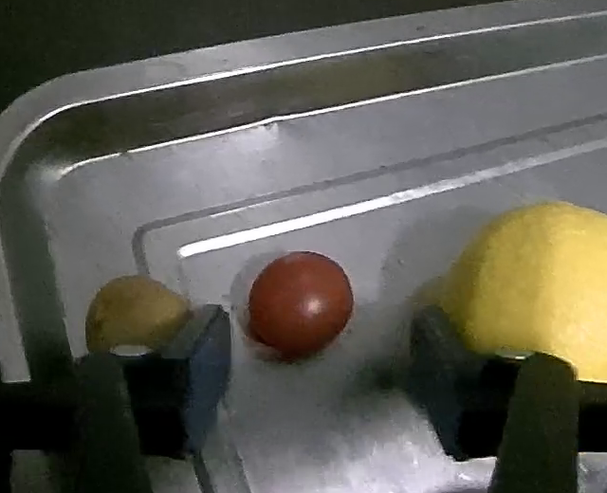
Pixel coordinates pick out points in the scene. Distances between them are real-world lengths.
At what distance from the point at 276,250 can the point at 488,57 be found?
0.316 ft

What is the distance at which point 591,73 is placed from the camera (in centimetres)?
23.5

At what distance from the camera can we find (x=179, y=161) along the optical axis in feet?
0.651

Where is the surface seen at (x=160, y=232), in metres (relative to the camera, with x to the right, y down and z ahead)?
(-0.039, -0.003, 0.191)

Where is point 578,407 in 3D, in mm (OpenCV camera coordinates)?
(42, 26, 102)

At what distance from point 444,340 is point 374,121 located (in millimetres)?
95

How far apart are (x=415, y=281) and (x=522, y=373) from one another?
0.092 m

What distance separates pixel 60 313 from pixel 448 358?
0.101 meters

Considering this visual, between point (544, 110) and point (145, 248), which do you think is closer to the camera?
point (145, 248)

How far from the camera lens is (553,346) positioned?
0.472ft

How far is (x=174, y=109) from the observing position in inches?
7.66

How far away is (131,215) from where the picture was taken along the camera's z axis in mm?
191

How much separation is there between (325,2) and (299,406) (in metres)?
0.132

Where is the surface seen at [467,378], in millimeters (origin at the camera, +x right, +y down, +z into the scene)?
(28, 23, 119)

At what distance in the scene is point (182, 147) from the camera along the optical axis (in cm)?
20.0

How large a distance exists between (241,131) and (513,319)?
9.8 cm

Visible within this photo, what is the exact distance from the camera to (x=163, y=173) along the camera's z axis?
0.645ft

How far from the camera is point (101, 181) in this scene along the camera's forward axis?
19.2cm

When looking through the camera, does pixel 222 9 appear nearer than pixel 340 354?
No

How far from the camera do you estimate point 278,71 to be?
19.9 cm
